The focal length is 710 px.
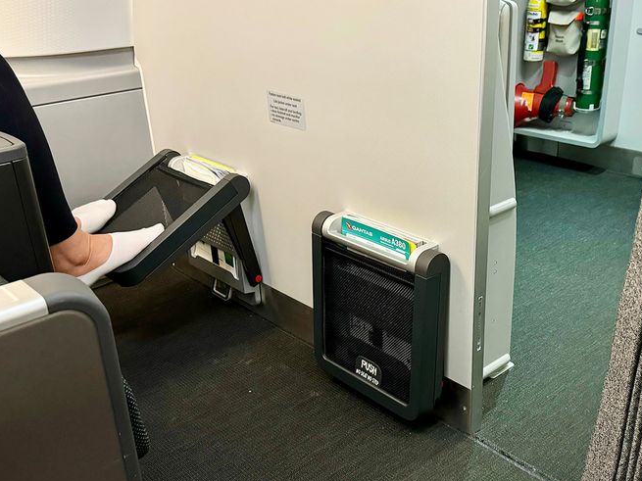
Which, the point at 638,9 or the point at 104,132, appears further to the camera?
the point at 638,9

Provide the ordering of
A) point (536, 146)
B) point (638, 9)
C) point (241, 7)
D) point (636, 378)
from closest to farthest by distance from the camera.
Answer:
point (636, 378)
point (241, 7)
point (638, 9)
point (536, 146)

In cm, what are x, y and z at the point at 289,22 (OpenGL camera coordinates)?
(-7, 49, -159)

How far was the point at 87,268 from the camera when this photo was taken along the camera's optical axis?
5.58ft

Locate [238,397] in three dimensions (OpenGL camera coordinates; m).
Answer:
(-0.20, -0.38, -1.72)

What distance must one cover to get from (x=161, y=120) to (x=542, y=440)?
1435mm

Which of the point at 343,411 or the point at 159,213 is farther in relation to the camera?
the point at 159,213

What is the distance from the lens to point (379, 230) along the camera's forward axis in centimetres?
151

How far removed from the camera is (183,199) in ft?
6.35

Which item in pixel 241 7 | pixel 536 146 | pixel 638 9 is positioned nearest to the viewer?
pixel 241 7

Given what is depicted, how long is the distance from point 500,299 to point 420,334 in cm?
26

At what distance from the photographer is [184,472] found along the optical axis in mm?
1487

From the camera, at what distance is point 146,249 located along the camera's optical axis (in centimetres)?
178

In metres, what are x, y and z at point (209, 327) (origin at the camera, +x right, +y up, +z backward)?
(-0.32, -0.25, -2.04)

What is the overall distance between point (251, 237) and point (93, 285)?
0.62m

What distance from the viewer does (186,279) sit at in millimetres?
2347

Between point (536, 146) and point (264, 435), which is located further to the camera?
point (536, 146)

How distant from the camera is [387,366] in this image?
1.57 metres

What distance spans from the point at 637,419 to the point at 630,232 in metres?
1.81

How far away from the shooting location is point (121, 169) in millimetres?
2263

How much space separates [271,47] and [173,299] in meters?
0.90

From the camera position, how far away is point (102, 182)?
2.23 metres

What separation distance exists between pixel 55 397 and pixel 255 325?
119 centimetres
